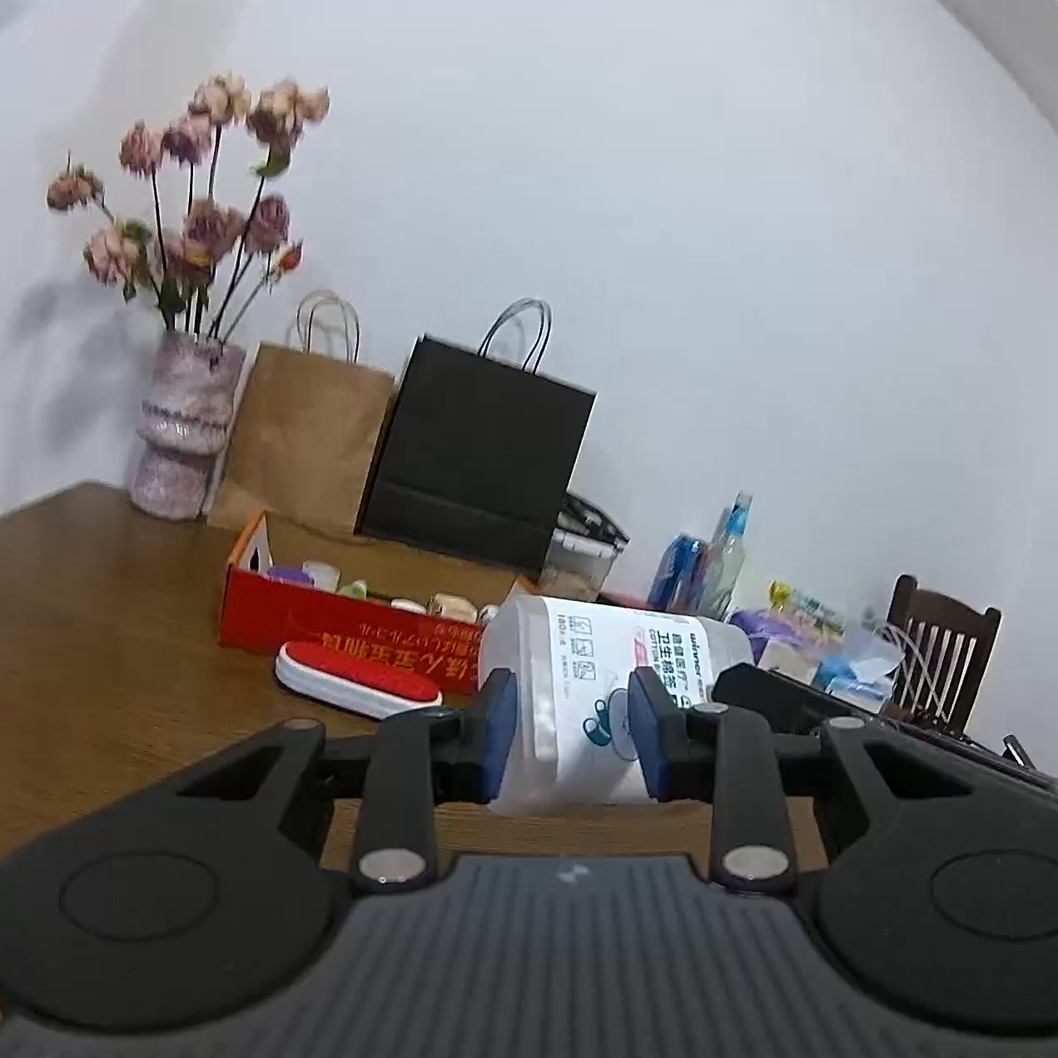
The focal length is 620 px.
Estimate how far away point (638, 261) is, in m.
0.938
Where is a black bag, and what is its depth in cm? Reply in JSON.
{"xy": [475, 462], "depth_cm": 81.4}
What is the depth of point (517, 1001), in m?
0.041
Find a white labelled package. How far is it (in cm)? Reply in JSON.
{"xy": [572, 658], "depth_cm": 15.9}
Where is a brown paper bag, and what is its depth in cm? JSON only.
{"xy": [313, 413], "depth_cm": 77.6}
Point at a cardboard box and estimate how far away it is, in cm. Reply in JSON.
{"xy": [262, 613], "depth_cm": 45.5}
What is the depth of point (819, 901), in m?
0.052
